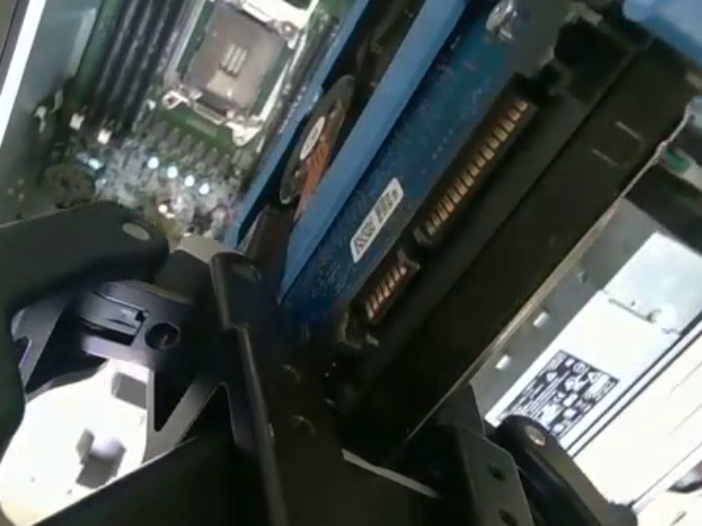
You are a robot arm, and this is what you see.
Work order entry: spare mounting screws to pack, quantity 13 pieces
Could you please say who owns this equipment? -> Sorry, the photo can't tell me that.
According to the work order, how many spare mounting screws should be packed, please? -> 13 pieces
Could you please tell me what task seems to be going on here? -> Working on a computer's internal parts
In this photo, does the surface at (311, 387) lie less than 0.13 m from the point the shot was taken from? Yes or no? -> yes
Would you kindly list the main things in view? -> Black gripper, blue drive holders, green circuit board, connectors, labels
From the surface at (467, 321), how far is the disk at (432, 187)? Round it. -> 0.02 m
Please tell me the depth of the disk at (432, 187) as seen from the camera. Round it. -> 0.09 m
